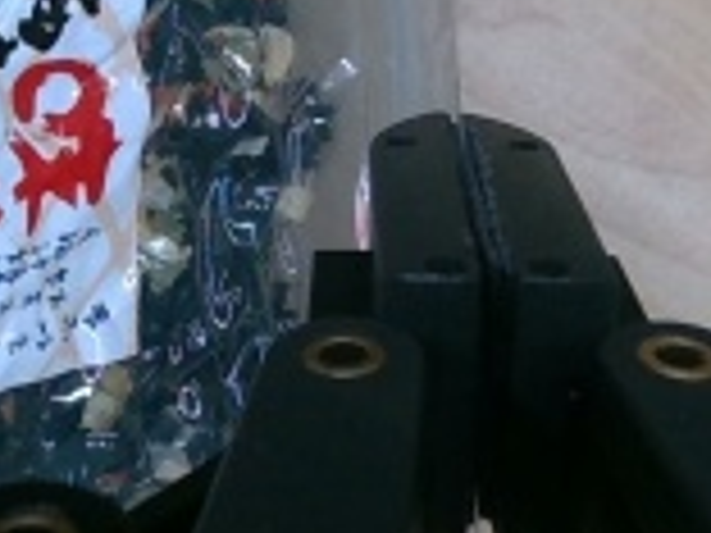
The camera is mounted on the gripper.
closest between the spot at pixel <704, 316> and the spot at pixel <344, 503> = spot at pixel <344, 503>
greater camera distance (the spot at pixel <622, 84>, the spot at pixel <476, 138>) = spot at pixel <622, 84>
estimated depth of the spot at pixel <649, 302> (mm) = 191
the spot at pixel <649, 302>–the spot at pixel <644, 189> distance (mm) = 23
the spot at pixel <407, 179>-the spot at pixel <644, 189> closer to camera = spot at pixel <407, 179>
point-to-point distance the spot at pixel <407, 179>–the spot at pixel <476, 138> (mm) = 18
